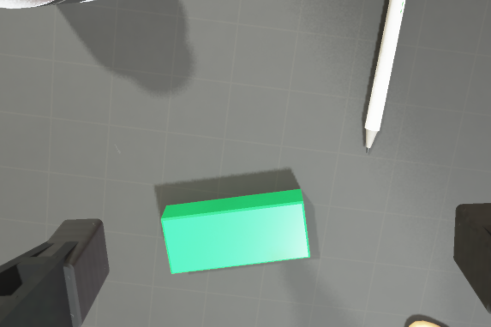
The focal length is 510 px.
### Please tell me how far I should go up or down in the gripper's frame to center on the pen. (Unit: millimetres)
up 22

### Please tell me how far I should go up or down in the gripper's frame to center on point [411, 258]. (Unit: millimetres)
down 86

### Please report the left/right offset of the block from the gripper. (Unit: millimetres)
left 17

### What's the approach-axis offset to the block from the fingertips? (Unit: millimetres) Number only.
116

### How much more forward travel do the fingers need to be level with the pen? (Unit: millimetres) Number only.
129

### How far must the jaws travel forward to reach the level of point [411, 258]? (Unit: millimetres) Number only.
133

